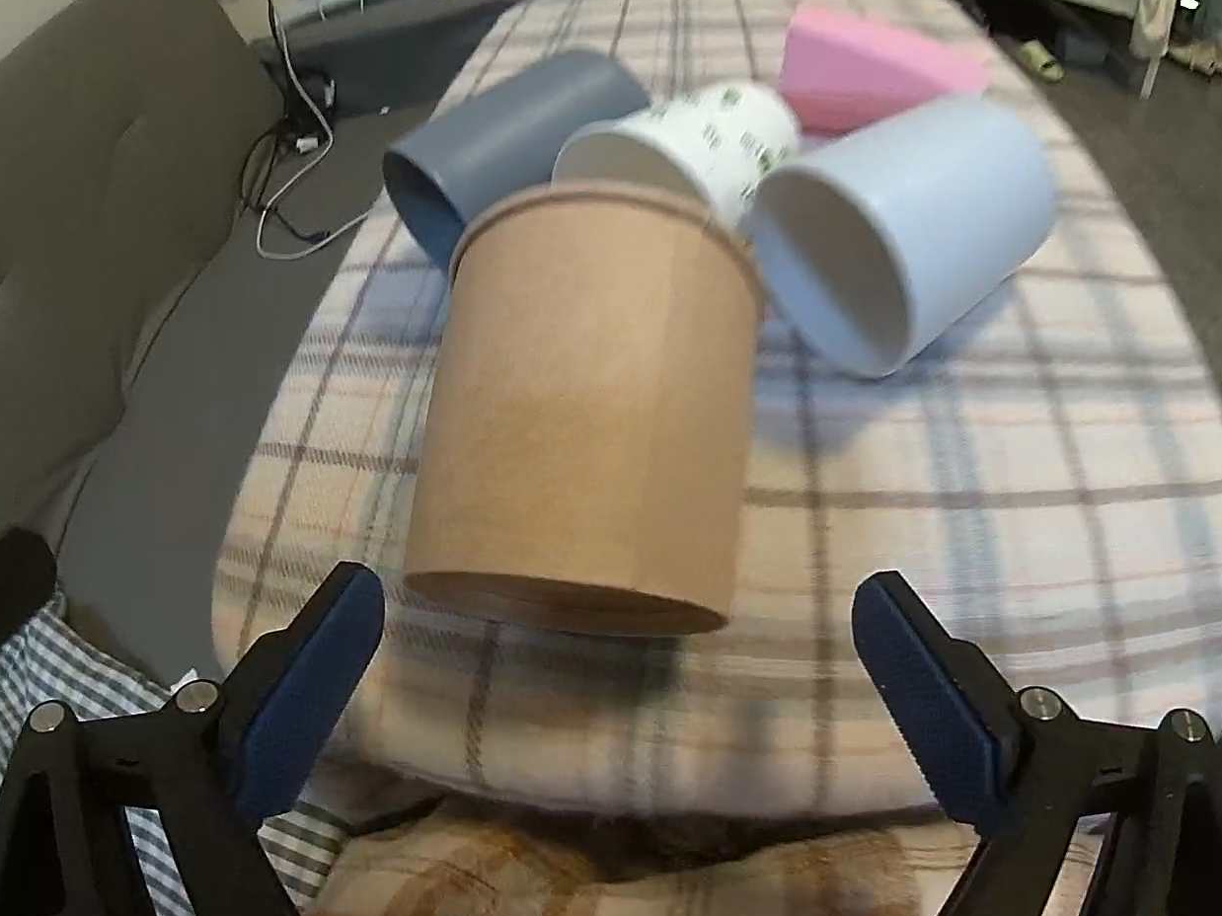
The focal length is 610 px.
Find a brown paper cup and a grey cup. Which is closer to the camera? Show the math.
Brown paper cup: at (590, 408), depth ≈ 11.2 cm
Grey cup: at (497, 145), depth ≈ 20.3 cm
Comparison: 11.2 < 20.3
Closer: brown paper cup
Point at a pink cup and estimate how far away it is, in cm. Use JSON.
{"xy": [848, 73], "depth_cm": 23.4}
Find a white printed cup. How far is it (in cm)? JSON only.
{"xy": [706, 145], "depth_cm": 18.0}
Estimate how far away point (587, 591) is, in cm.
10.4
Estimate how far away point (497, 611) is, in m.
0.13
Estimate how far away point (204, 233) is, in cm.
69.0
